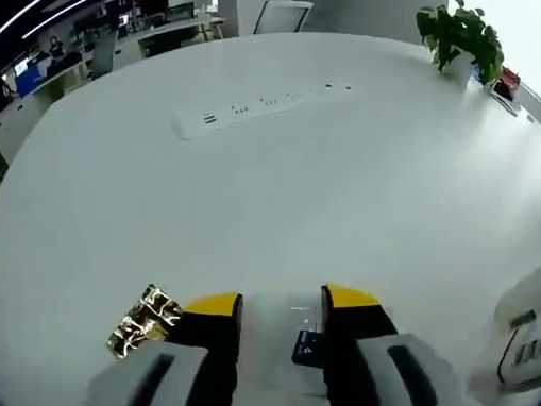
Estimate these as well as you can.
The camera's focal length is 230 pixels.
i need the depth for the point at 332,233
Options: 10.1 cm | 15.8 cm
15.8 cm
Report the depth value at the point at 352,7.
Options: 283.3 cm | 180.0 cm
180.0 cm
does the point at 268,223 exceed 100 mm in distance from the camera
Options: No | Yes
Yes
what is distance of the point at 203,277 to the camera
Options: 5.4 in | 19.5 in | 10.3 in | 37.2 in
5.4 in
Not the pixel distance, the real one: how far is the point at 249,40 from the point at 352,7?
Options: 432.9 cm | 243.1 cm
243.1 cm
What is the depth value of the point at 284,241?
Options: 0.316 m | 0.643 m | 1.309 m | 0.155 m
0.155 m
